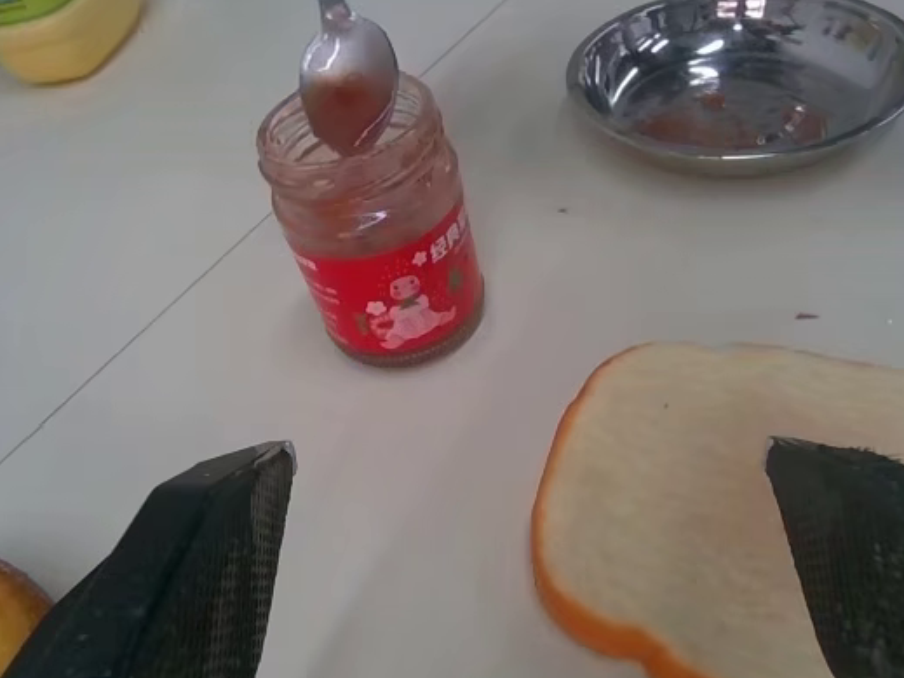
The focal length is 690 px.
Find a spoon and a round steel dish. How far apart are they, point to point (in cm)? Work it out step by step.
Spoon: pixel (347, 67), depth ≈ 18.2 cm
Round steel dish: pixel (758, 79), depth ≈ 31.0 cm
Difference across the image ≈ 17.4 cm
Depth difference = 31.0 − 18.2 = 12.8 cm
Straight-line distance = √(difference across the image² + depth difference²) = √(17.4² + 12.8²) = 21.6 cm
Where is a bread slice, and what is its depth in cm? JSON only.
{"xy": [661, 558], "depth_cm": 17.4}
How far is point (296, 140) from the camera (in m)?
0.193
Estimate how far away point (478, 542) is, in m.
0.195
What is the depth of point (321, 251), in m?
0.201
